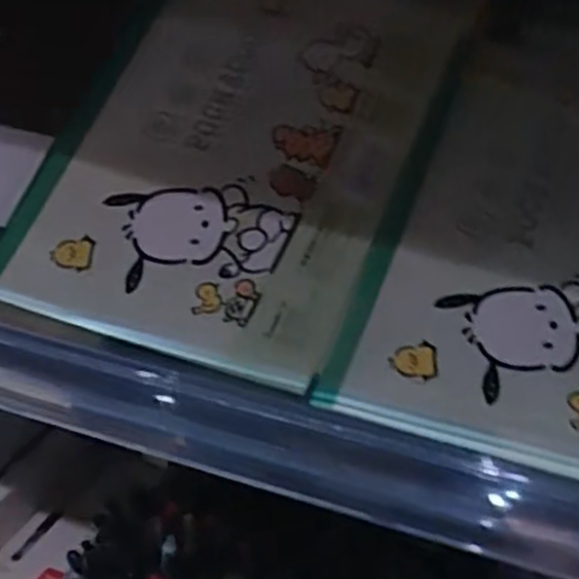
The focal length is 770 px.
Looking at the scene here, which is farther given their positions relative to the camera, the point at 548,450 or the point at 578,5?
the point at 578,5

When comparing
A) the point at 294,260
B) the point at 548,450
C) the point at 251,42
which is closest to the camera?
the point at 548,450

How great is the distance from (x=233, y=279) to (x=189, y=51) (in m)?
0.15

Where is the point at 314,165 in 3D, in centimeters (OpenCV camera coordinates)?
(1.4, -6.6, 41.5)

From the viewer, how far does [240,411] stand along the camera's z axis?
0.35m

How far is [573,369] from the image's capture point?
0.34m

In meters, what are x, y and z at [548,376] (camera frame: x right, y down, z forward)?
(0.116, 0.039, 0.337)

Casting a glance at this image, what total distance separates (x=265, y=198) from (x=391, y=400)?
0.13m

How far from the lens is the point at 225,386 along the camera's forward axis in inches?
14.05

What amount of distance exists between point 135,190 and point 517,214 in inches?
7.87

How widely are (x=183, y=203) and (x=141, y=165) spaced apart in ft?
0.10

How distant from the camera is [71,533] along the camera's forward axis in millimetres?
578

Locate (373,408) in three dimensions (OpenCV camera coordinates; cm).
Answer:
(3.7, 5.3, 33.5)

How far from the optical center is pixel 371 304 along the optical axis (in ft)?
1.20

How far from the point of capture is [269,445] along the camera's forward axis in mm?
352

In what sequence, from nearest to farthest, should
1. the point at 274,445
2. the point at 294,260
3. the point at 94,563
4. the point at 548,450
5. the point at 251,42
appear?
the point at 548,450
the point at 274,445
the point at 294,260
the point at 251,42
the point at 94,563

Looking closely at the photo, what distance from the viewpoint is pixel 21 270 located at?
393mm

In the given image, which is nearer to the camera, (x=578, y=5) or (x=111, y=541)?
(x=578, y=5)

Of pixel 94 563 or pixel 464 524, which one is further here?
pixel 94 563

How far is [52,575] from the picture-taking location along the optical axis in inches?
21.45

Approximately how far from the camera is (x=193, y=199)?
0.41m

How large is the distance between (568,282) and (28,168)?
288 millimetres
